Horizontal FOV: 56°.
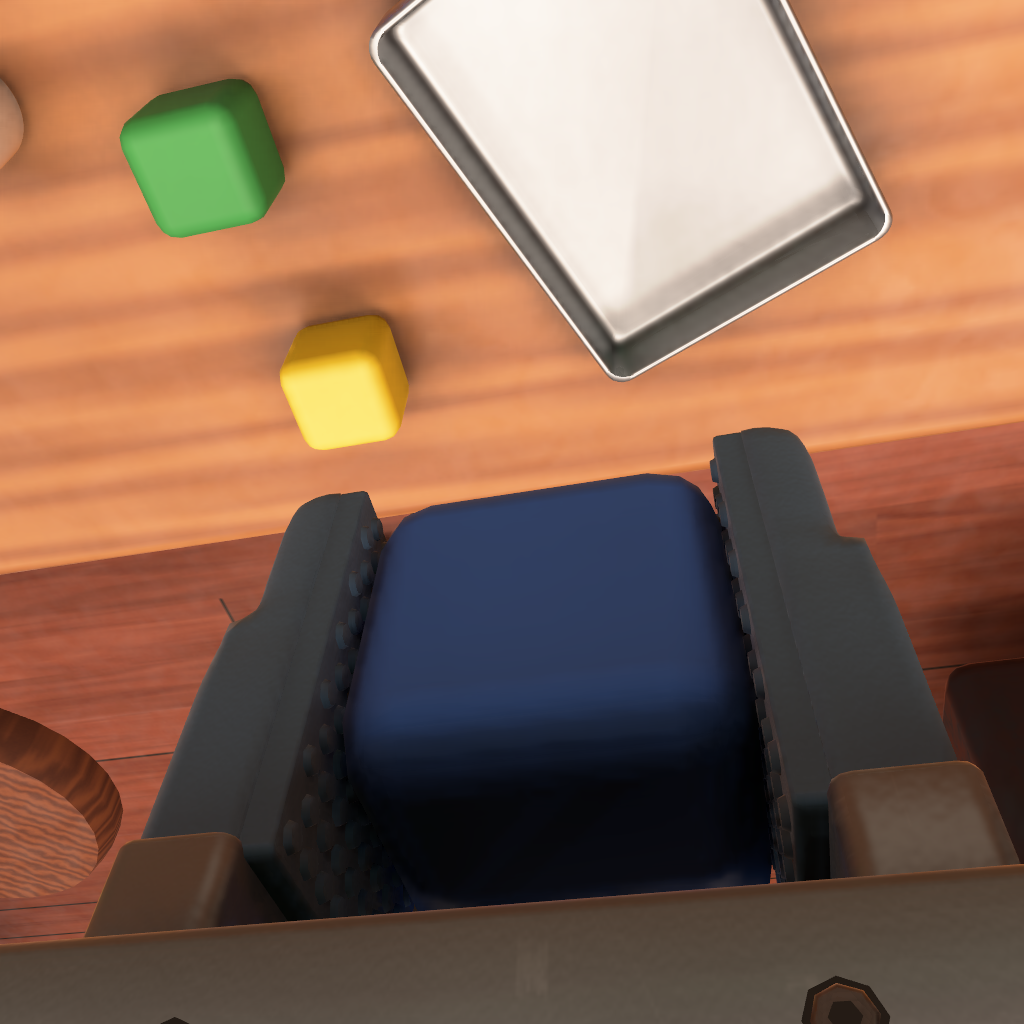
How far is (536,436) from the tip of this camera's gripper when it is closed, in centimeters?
31.8

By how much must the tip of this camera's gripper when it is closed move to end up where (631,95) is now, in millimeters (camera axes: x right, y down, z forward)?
(36, -159, 217)

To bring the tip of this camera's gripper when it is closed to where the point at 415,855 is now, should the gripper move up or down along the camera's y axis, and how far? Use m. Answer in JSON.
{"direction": "down", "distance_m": 0.028}

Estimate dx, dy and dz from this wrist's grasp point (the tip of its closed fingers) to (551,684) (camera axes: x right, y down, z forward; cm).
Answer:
(-0.3, 0.8, -3.9)

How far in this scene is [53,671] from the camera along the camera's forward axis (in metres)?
1.812

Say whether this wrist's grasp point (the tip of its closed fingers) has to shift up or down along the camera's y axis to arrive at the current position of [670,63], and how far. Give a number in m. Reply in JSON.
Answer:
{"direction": "up", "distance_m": 0.167}

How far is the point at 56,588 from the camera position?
1674mm

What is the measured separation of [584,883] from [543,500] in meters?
0.043

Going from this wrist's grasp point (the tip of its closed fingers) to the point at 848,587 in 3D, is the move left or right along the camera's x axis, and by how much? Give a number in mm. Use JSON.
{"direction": "right", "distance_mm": 25}

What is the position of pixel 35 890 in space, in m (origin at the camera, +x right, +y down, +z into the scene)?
(-0.647, 0.514, 1.304)

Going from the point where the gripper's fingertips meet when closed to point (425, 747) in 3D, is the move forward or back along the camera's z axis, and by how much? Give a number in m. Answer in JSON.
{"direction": "back", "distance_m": 0.039}

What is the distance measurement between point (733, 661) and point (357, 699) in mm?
38

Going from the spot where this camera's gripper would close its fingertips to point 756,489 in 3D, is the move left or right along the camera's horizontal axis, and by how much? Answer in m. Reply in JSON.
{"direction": "right", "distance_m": 0.020}

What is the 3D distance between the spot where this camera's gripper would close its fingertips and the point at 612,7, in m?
0.271

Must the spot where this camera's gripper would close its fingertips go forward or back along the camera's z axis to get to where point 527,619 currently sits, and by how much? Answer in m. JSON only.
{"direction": "back", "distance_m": 0.032}

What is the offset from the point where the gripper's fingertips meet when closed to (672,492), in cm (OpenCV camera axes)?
(1.2, -1.0, -1.9)

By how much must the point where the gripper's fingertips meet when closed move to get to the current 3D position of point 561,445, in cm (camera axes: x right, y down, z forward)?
(1.6, -3.9, 31.8)

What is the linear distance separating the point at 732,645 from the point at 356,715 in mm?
38

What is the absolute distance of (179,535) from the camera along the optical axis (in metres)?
0.493

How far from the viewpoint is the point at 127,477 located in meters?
0.471
